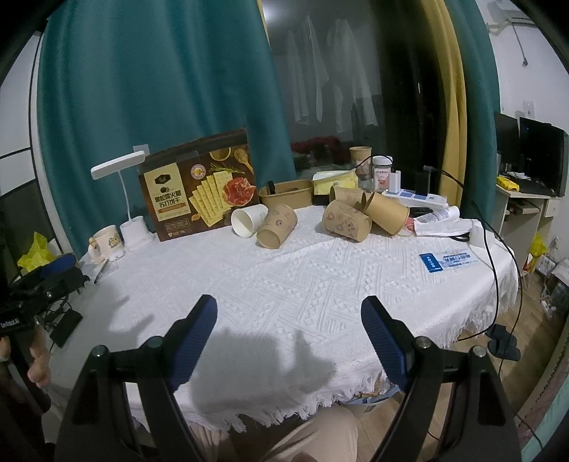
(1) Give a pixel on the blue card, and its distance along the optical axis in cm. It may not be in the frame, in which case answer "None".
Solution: (x=446, y=261), 31.6 cm
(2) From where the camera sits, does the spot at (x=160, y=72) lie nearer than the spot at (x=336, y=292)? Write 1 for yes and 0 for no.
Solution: 0
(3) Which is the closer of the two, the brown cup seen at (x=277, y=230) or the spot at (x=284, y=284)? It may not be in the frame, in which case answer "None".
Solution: The spot at (x=284, y=284)
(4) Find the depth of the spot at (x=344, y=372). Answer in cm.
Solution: 20.8 cm
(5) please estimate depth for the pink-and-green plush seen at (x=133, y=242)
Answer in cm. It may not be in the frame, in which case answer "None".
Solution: None
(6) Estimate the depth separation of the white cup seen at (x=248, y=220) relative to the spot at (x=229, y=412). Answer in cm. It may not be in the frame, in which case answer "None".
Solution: 32.5 cm
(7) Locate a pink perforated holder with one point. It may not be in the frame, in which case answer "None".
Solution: None
